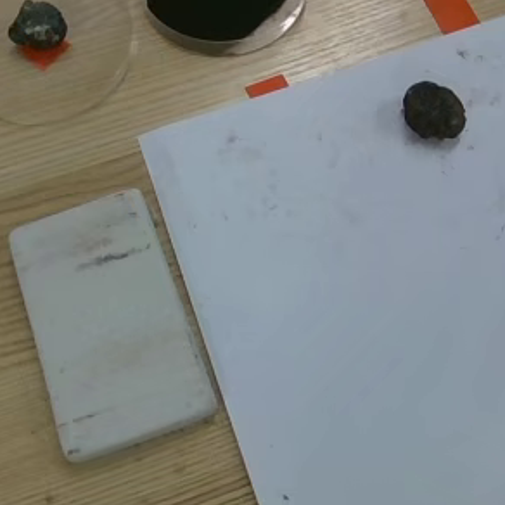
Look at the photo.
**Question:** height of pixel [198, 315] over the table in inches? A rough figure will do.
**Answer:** 0 inches

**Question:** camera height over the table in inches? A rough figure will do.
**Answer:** 11 inches

